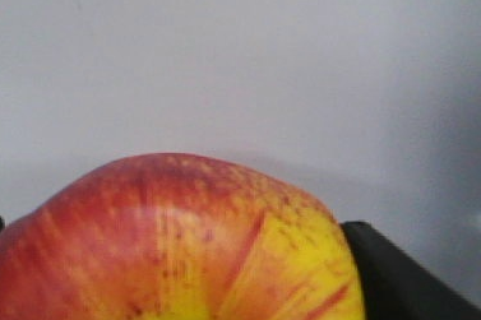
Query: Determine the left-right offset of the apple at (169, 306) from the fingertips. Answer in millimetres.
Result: left by 1
